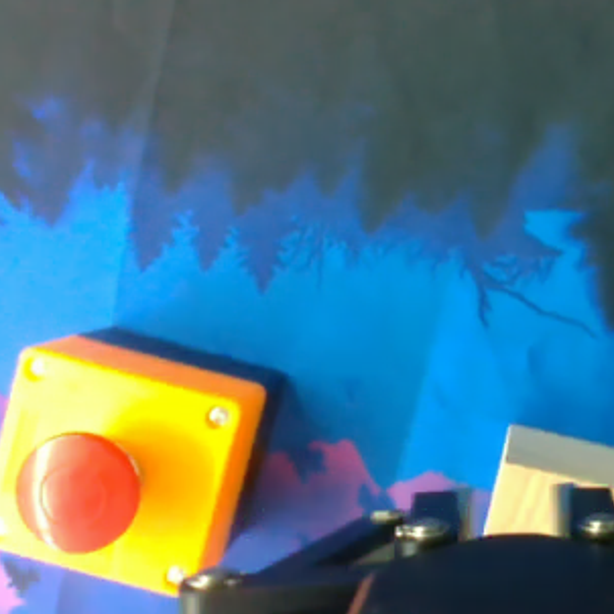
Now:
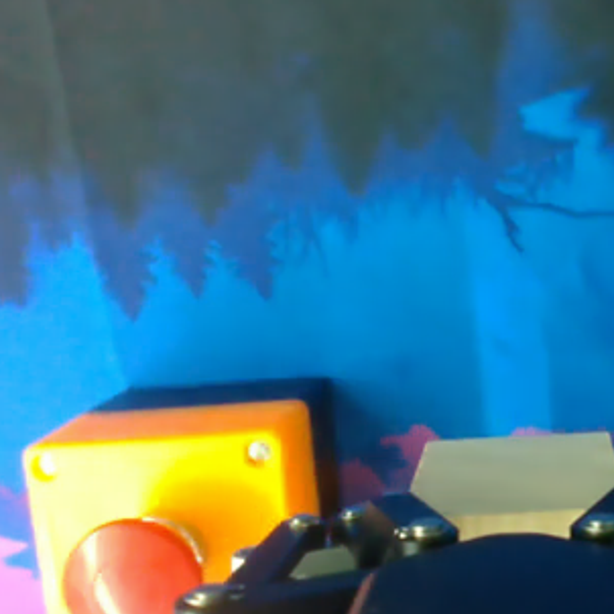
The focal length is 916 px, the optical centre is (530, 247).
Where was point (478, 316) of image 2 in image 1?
[430, 367]
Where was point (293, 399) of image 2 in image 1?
[256, 383]
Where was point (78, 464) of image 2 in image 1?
[65, 375]
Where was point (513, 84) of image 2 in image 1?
[526, 190]
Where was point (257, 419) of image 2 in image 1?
[224, 389]
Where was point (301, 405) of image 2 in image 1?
[262, 390]
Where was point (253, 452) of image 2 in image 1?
[213, 415]
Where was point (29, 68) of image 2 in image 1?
[138, 37]
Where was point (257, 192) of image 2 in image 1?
[286, 202]
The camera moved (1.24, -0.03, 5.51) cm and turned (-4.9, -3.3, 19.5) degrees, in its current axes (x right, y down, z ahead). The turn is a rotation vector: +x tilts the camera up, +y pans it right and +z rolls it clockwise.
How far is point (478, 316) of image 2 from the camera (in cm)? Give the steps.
Match in image 1: (430, 367)
Lens distortion: small
Corrected for the turn = (430, 367) rotated by (4.9, 3.3, -19.5) degrees = (515, 306)
Shift in x = 515 - 478 = 37 px
Pixels from centre = 515 - 530 = -15 px
Depth = (focal length * move right - pixels from centre * move ahead) / shift = (916 * 1.24 - (-15) * 5.51) / 37 = (1135.84 - (-82.65)) / 37 = 1218.49 / 37 = 32.9 cm
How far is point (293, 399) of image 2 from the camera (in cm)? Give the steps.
Match in image 1: (256, 383)
Lens distortion: small
Corrected for the turn = (256, 383) rotated by (4.9, 3.3, -19.5) degrees = (361, 376)
Shift in x = 361 - 293 = 68 px
Pixels from centre = 361 - 530 = -169 px
Depth = (focal length * move right - pixels from centre * move ahead) / shift = (916 * 1.24 - (-169) * 5.51) / 68 = (1135.84 - (-931.19)) / 68 = 2067.03 / 68 = 30.4 cm
